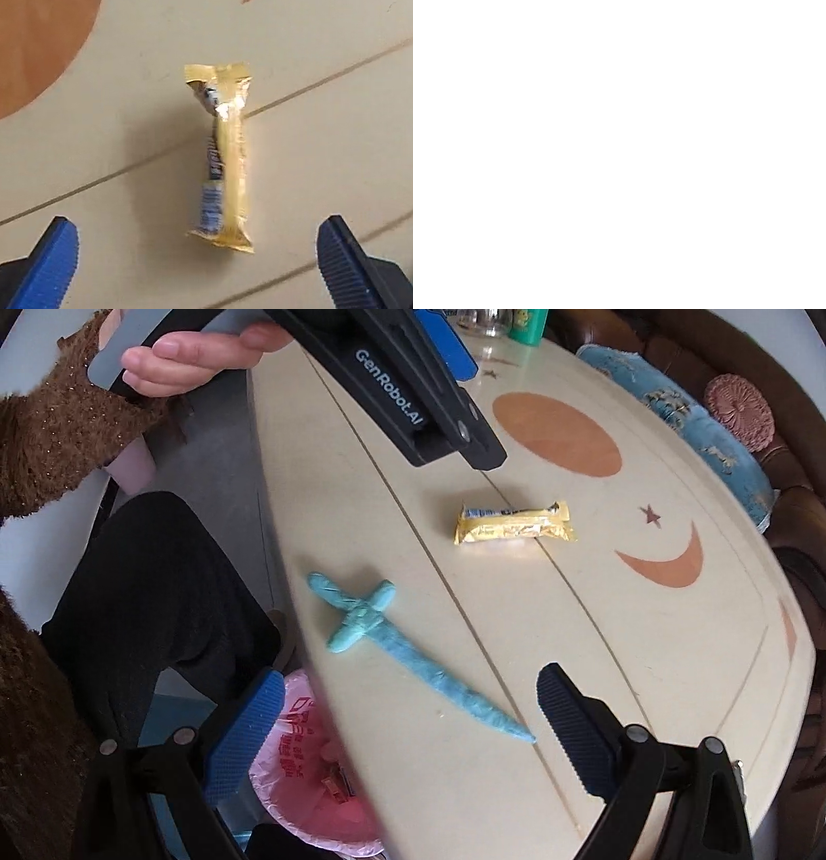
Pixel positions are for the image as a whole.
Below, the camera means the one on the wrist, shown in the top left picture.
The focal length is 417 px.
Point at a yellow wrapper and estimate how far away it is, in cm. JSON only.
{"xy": [222, 153], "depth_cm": 22.5}
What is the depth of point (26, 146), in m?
0.29
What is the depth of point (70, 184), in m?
0.27
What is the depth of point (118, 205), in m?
0.26
